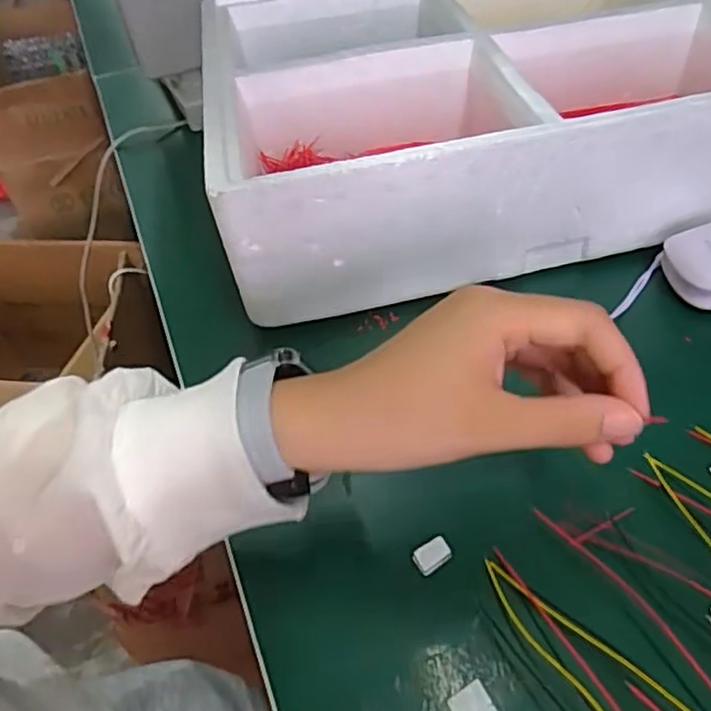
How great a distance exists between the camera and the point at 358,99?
0.459 m

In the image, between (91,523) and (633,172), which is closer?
(91,523)

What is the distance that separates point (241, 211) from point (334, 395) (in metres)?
0.137

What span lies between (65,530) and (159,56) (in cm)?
47.9

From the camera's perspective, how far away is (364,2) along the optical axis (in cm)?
54.7

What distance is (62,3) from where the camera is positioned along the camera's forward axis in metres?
1.523

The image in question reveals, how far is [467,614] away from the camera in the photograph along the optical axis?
0.286 m

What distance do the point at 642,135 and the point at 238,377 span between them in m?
0.254

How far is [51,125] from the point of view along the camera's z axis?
1.176m

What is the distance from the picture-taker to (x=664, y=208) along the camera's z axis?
384 millimetres

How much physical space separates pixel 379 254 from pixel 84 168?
1.038 metres

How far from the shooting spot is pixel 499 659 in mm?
270

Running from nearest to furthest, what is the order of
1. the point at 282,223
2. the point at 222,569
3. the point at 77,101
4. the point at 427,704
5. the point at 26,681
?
the point at 427,704, the point at 282,223, the point at 26,681, the point at 222,569, the point at 77,101

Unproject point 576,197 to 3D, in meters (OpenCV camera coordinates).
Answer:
(0.130, -0.093, 0.367)

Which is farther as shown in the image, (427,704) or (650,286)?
(650,286)

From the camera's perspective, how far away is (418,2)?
54.9 cm

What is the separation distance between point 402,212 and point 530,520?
0.562ft

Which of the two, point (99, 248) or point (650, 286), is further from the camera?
point (99, 248)

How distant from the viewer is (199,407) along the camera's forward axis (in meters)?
0.271

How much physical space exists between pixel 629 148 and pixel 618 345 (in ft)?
0.568

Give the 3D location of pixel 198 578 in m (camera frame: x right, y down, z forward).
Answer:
(-0.138, 0.197, 0.634)

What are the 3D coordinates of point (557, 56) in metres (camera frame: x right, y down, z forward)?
(0.154, -0.228, 0.466)

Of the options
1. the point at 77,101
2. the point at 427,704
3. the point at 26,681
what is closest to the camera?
the point at 427,704
